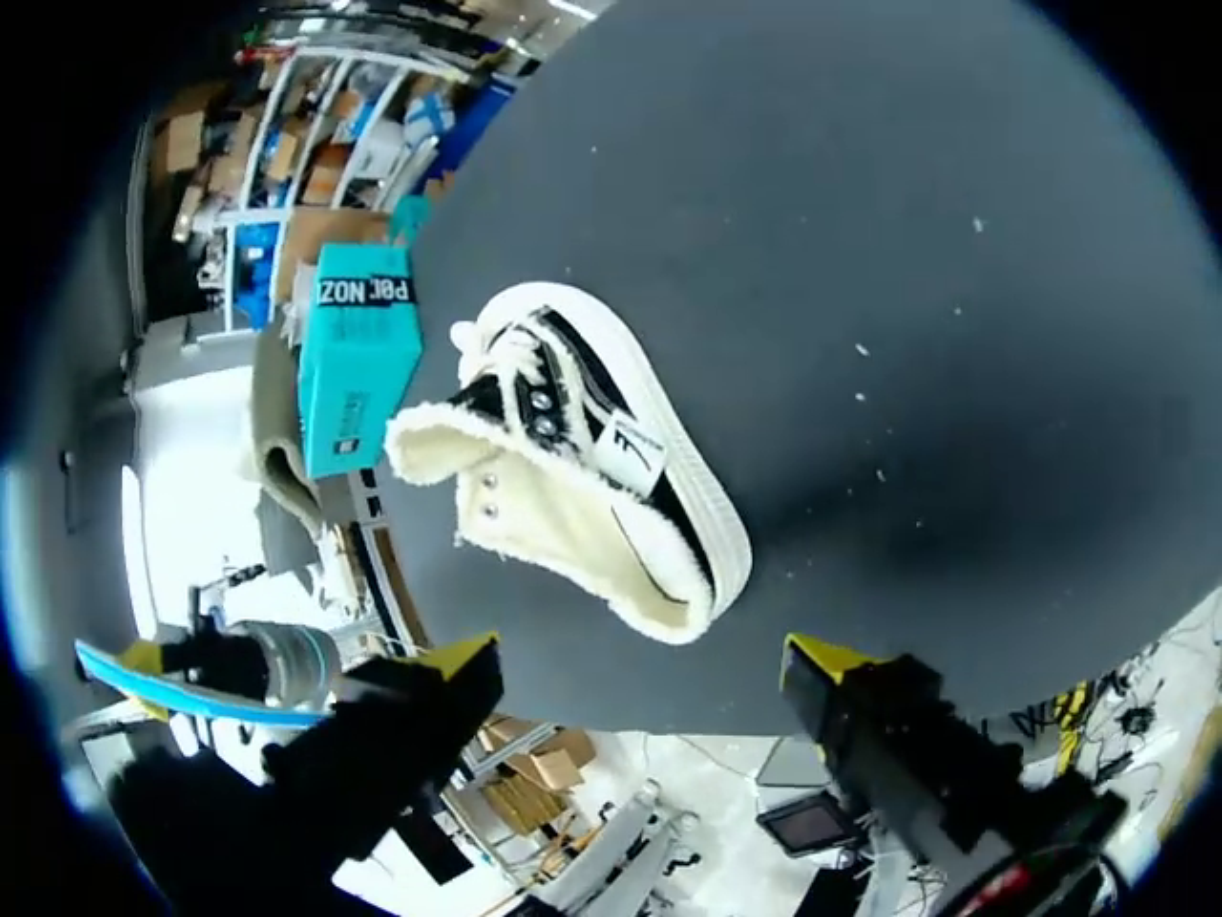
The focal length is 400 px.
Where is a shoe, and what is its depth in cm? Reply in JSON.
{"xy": [573, 461], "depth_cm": 17.2}
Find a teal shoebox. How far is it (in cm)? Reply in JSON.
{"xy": [359, 354], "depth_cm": 38.0}
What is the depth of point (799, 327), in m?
0.180
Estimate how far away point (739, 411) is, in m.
0.209
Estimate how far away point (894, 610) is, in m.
0.171
